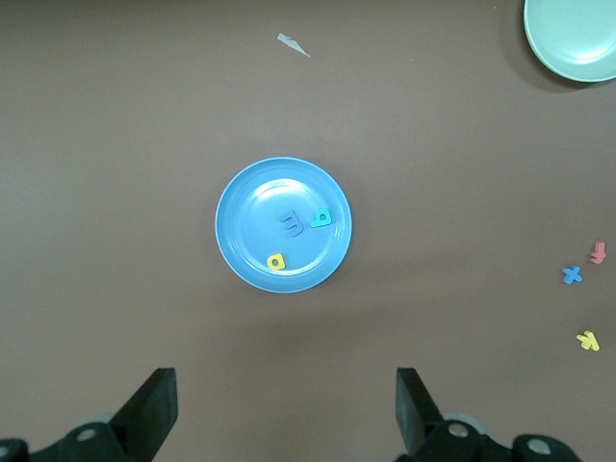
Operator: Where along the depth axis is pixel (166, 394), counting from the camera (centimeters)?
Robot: 14.0 cm
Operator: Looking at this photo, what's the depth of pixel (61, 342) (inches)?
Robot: 22.9 in
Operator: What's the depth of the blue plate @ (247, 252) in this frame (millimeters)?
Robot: 560 mm
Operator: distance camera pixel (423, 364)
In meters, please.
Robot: 0.585 m
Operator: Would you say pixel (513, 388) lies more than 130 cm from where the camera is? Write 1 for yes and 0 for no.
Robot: 0
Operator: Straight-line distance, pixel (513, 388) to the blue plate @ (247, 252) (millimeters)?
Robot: 472 mm
